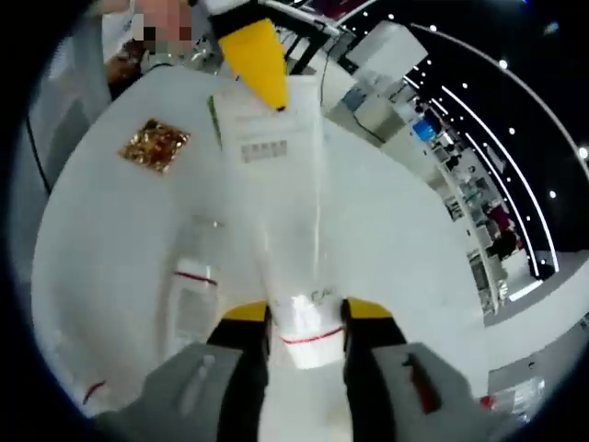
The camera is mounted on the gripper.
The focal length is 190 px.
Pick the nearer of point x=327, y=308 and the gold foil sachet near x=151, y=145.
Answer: The closer one is point x=327, y=308.
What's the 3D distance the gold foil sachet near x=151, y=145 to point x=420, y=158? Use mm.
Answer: 2673 millimetres
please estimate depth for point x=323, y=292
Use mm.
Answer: Close to 108 millimetres.
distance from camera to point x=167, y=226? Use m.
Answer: Roughly 0.121 metres.
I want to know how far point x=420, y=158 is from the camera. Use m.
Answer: Around 2.105 metres.
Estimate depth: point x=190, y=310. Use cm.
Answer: The camera is 8.2 centimetres from point x=190, y=310.
